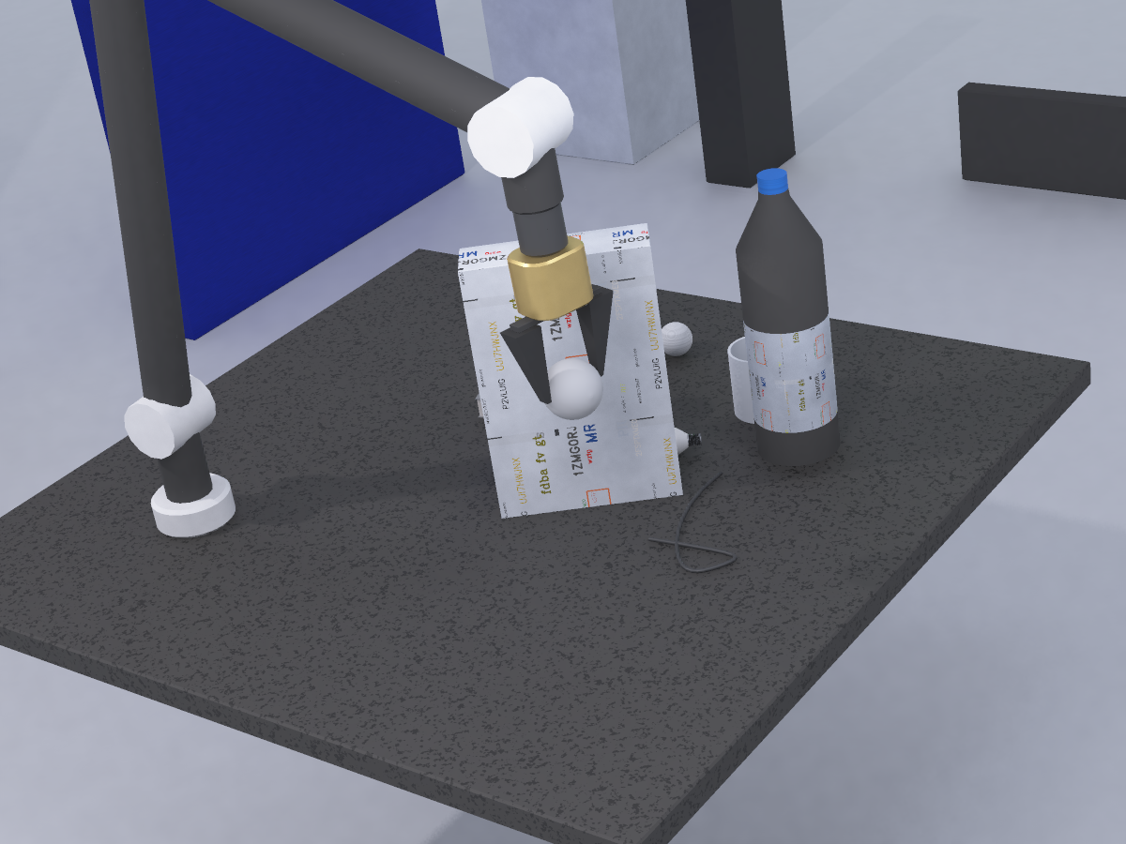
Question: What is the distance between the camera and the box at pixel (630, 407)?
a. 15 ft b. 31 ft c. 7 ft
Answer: c. 7 ft

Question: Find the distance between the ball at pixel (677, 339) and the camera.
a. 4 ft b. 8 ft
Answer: b. 8 ft

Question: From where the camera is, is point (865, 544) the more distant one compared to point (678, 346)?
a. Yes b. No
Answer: b. No

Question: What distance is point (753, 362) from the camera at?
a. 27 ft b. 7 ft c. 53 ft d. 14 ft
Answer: b. 7 ft

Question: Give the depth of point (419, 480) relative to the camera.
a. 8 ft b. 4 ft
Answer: a. 8 ft

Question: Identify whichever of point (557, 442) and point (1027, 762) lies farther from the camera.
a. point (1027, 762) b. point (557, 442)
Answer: a. point (1027, 762)

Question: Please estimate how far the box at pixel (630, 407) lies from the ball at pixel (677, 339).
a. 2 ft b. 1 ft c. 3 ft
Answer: b. 1 ft

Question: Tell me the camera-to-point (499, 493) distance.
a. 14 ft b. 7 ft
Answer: b. 7 ft

